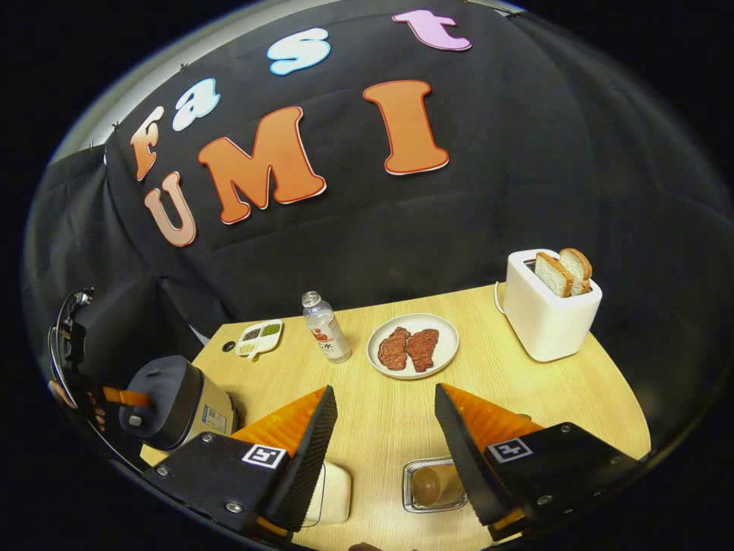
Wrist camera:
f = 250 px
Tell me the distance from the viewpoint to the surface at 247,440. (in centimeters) Approx. 7.6 cm
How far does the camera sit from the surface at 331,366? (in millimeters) Approx. 528 mm
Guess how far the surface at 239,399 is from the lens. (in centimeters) Approx. 47.2 cm
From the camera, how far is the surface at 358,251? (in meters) Approx. 0.690 m
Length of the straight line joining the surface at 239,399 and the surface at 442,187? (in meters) Approx. 0.783 m
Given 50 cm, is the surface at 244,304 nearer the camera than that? No
